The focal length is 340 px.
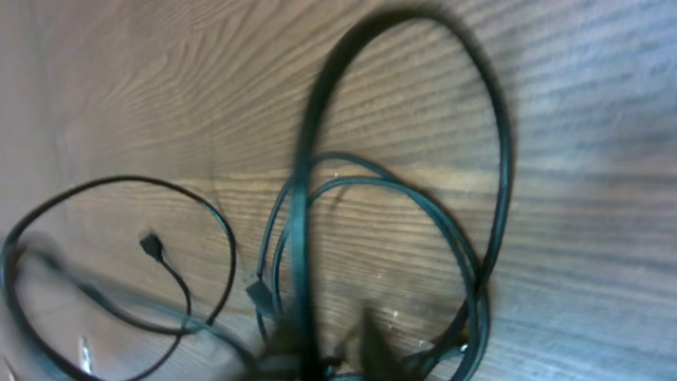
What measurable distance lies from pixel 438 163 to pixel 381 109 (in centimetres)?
4.3

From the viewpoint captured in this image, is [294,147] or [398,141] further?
[294,147]

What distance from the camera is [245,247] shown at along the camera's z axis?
0.920ft

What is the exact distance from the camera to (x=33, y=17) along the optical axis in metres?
0.62

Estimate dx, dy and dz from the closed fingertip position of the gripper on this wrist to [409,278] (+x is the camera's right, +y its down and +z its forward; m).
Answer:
(0.041, 0.014, 0.091)

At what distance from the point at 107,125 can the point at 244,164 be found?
0.992 ft

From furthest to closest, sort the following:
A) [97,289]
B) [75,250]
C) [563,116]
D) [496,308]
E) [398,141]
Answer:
[75,250] > [97,289] > [398,141] > [496,308] > [563,116]

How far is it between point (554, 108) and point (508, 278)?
75mm

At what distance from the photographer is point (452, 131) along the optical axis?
0.531ft

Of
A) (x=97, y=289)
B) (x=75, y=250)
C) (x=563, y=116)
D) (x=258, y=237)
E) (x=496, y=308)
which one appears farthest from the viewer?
(x=75, y=250)

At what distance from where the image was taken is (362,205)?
201 mm

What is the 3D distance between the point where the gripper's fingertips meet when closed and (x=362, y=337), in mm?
132

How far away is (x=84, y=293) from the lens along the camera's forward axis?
2.081 ft

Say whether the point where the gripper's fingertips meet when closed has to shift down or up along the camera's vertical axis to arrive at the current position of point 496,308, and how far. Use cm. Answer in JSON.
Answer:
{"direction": "down", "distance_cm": 2.1}

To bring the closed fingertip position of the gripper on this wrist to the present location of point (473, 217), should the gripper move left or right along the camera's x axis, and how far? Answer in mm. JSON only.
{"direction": "right", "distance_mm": 65}

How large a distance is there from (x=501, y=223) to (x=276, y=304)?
0.17 metres

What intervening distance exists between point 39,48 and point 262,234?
26.74 inches

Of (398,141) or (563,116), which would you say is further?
(398,141)

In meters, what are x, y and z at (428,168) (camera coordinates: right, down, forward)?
(0.047, -0.010, 0.171)

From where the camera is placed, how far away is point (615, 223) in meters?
0.13

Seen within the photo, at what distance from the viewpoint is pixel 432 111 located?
16.7 cm

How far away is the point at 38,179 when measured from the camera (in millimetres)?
701

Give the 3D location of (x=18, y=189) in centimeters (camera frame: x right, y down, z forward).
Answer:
(-66.5, 0.3, 71.2)

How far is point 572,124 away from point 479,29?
0.06 m

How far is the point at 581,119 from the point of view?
0.13 metres

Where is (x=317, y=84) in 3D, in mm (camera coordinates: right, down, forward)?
(-11, -64, 211)

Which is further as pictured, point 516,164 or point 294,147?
point 294,147
